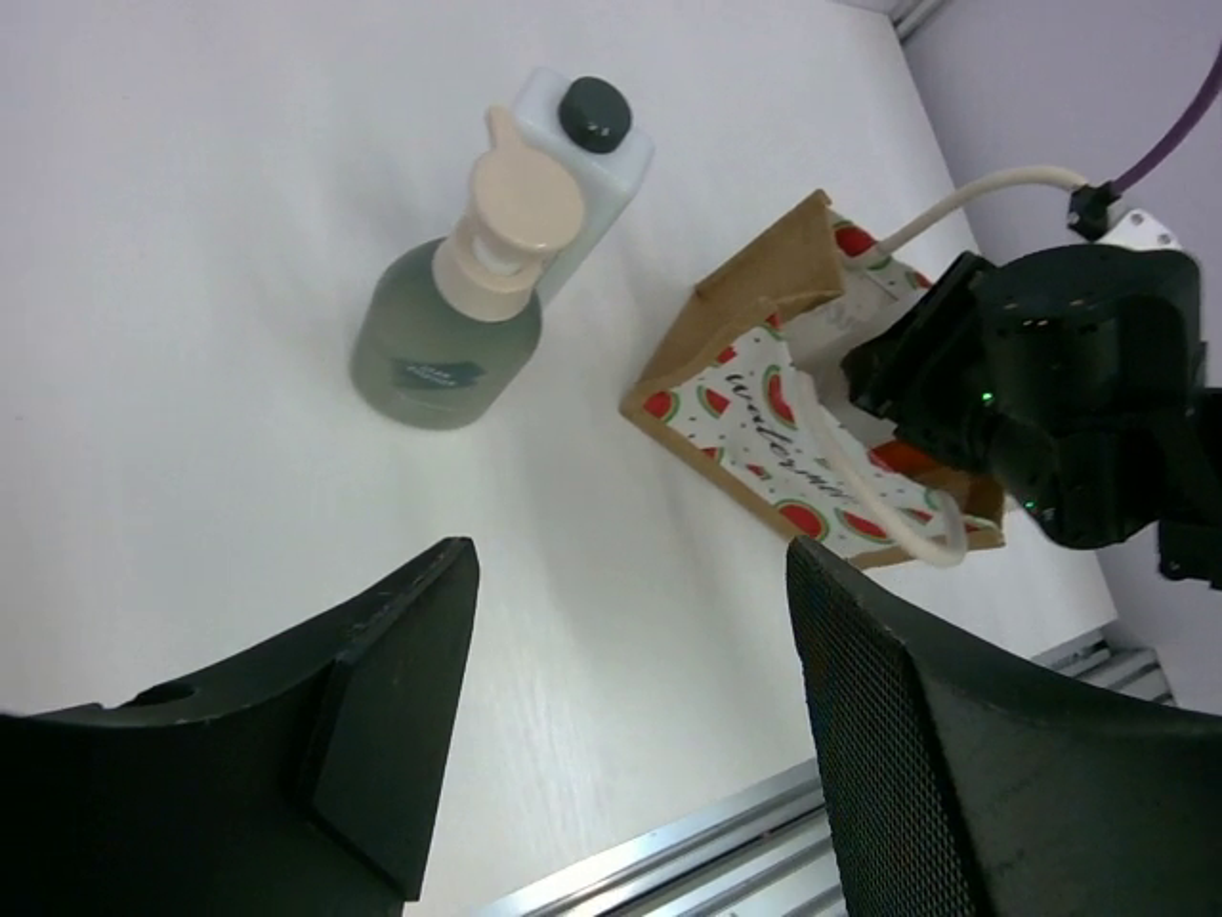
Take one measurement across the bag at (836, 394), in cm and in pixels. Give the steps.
Actual size ≈ 27.5 cm
Edges: (700, 285), (999, 525)
Apparent size = √((999 − 700)² + (525 − 285)²) = 383 px
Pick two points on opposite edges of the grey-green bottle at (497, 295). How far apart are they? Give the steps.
Actual size ≈ 6.7 cm
Edges: (421, 247), (542, 324)
Apparent size = √((542 − 421)² + (324 − 247)²) = 143 px
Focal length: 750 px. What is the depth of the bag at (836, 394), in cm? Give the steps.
Distance = focal length × actual size / apparent size = 750 × 27.5 / 383 = 53.9 cm
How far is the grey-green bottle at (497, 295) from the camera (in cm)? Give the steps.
Distance = focal length × actual size / apparent size = 750 × 6.7 / 143 = 35.1 cm
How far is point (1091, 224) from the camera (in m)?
0.36
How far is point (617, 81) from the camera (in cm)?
62.4
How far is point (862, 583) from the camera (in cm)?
11.5
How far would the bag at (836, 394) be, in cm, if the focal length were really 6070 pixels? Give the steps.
Distance = focal length × actual size / apparent size = 6070 × 27.5 / 383 = 435.8 cm
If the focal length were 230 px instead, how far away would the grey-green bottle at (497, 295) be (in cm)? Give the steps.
Distance = focal length × actual size / apparent size = 230 × 6.7 / 143 = 10.8 cm
